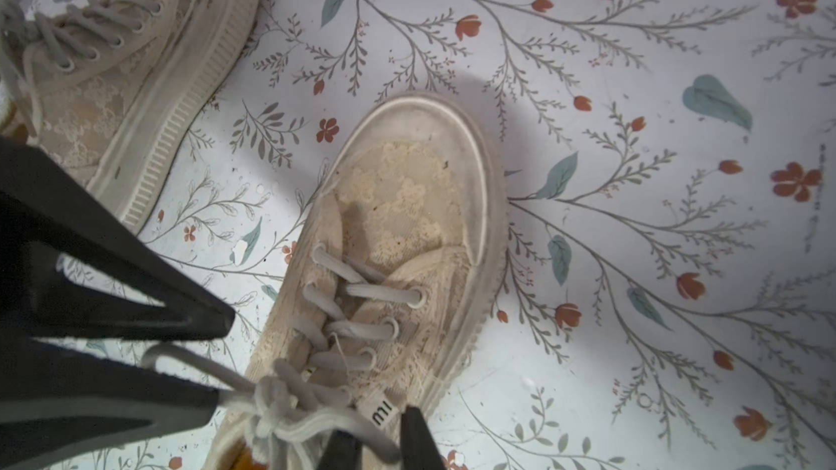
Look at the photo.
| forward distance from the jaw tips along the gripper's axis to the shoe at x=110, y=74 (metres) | 0.165 |
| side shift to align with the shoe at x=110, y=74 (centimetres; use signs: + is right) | -17.1 |
